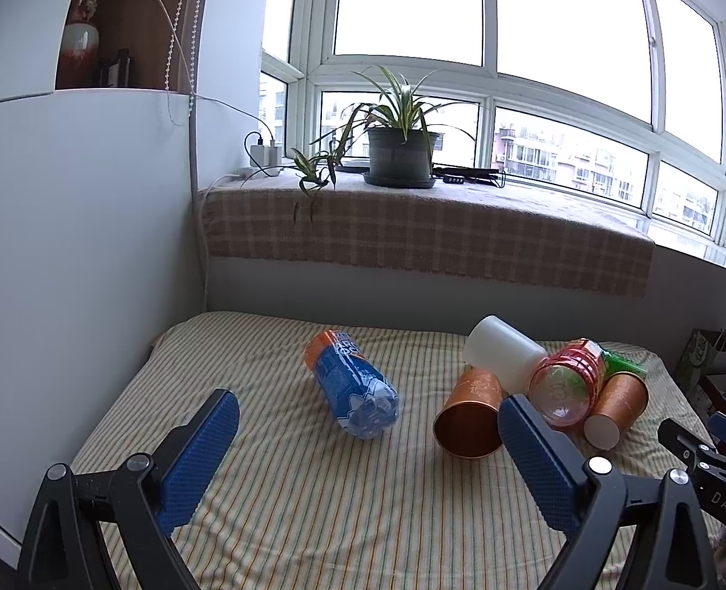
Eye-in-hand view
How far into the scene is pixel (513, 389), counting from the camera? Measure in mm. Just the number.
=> 349
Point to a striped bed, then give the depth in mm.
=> (311, 526), 218 mm
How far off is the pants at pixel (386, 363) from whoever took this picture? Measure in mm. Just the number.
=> pants not visible
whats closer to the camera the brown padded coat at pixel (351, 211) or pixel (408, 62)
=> no brown padded coat in view
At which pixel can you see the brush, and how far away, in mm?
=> not in view
